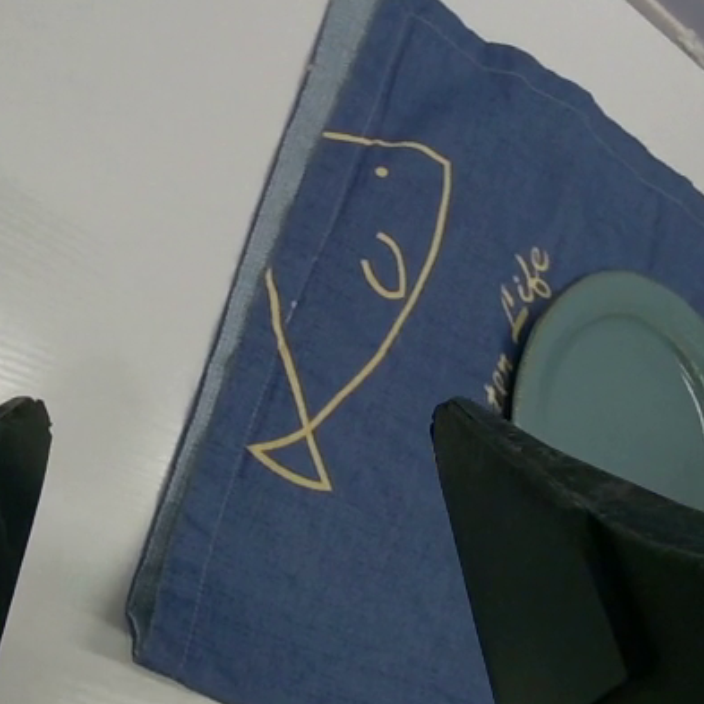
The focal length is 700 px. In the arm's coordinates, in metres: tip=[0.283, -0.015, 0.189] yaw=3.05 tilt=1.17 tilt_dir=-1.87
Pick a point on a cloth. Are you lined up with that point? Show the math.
Cloth: pixel (468, 185)
Going straight down, the gripper lands at: (80, 452)
Gap right in the picture ≈ 0.214 m
Gap up in the picture ≈ 0.158 m
Picture right, in the arm's axes = (cos(yaw), sin(yaw)) = (cos(3.05), sin(3.05)) = (-0.996, 0.091)
Picture up, in the arm's axes = (-sin(yaw), cos(yaw)) = (-0.091, -0.996)
Move = gap right × picture right + gap up × picture up = 0.214 × (-0.996, 0.091) + 0.158 × (-0.091, -0.996) = (-0.228, -0.138) m
Target = tip + move = (0.283, -0.015) + (-0.228, -0.138) = (0.055, -0.153) m
Distance to move = √((-0.228)² + (-0.138)²) = 0.267 m
Lined up (within 0.02 m)? 0.267 ≥ 0.02, so no
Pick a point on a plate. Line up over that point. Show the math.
Plate: pixel (627, 386)
Going straight down, the gripper lands at: (80, 452)
Gap right in the picture ≈ 0.346 m
Gap up in the picture ≈ 0.047 m
Picture right, in the arm's axes = (cos(yaw), sin(yaw)) = (cos(3.05), sin(3.05)) = (-0.996, 0.091)
Picture up, in the arm's axes = (-sin(yaw), cos(yaw)) = (-0.091, -0.996)
Move = gap right × picture right + gap up × picture up = 0.346 × (-0.996, 0.091) + 0.047 × (-0.091, -0.996) = (-0.349, -0.015) m
Target = tip + move = (0.283, -0.015) + (-0.349, -0.015) = (-0.066, -0.030) m
Distance to move = √((-0.349)² + (-0.015)²) = 0.349 m
Already lined up (within 0.02 m)? 0.349 ≥ 0.02, so no
